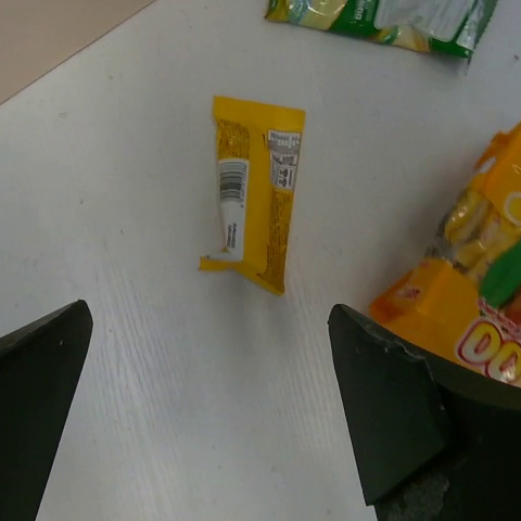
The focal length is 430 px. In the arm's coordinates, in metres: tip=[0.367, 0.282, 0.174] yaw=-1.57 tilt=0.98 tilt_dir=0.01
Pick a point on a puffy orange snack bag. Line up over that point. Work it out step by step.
Puffy orange snack bag: pixel (487, 293)
Where the gripper would land: (221, 310)
Gap right in the image: about 0.150 m
Gap up in the image: about 0.011 m
Image right, in the arm's axes = (cos(yaw), sin(yaw)) = (cos(-1.57), sin(-1.57)) = (0.001, -1.000)
Image up, in the arm's axes = (-sin(yaw), cos(yaw)) = (1.000, 0.001)
Move = gap right * image right + gap up * image up = 0.150 * (0.001, -1.000) + 0.011 * (1.000, 0.001) = (0.011, -0.150) m
Target = tip + move = (0.367, 0.282) + (0.011, -0.150) = (0.378, 0.132) m
Distance to move = sqrt(0.011^2 + (-0.150)^2) = 0.150 m
Lined up to begin with (within 0.02 m)? 0.150 >= 0.02, so no
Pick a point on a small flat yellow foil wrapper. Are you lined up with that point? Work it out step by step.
Small flat yellow foil wrapper: pixel (254, 193)
Where the gripper would land: (221, 310)
Gap right in the image: about 0.022 m
Gap up in the image: about 0.077 m
Image right, in the arm's axes = (cos(yaw), sin(yaw)) = (cos(-1.57), sin(-1.57)) = (0.001, -1.000)
Image up, in the arm's axes = (-sin(yaw), cos(yaw)) = (1.000, 0.001)
Move = gap right * image right + gap up * image up = 0.022 * (0.001, -1.000) + 0.077 * (1.000, 0.001) = (0.077, -0.022) m
Target = tip + move = (0.367, 0.282) + (0.077, -0.022) = (0.444, 0.260) m
Distance to move = sqrt(0.077^2 + (-0.022)^2) = 0.080 m
Lined up (within 0.02 m)? 0.080 >= 0.02, so no
